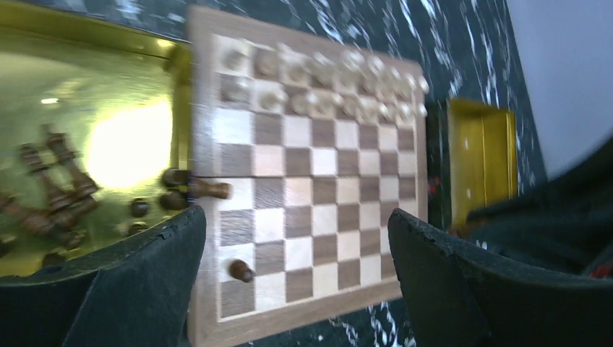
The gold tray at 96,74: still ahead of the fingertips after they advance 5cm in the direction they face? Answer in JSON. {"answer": true}
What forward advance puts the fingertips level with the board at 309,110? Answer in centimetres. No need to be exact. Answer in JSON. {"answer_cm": 16}
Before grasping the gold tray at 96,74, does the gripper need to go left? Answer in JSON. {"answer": true}
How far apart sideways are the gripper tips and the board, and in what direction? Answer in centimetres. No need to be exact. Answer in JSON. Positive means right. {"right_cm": 1}
